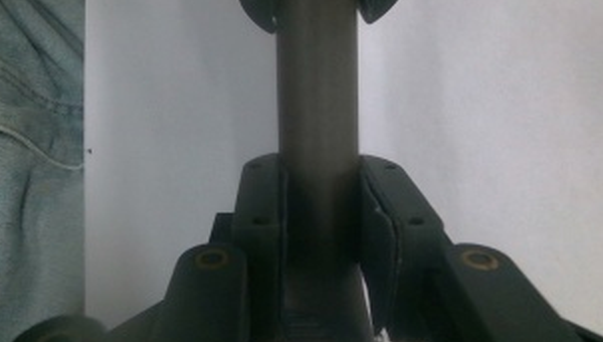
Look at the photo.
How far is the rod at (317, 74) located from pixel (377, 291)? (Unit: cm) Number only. 4.3
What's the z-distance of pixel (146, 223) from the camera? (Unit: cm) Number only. 16.6
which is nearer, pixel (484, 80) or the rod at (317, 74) rod at (317, 74)
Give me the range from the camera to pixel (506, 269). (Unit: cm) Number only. 6.8
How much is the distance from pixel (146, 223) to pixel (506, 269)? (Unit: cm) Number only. 13.4
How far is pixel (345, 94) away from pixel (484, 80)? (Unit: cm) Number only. 10.7
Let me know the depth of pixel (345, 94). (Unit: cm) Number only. 8.7
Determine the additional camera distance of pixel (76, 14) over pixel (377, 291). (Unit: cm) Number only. 19.2
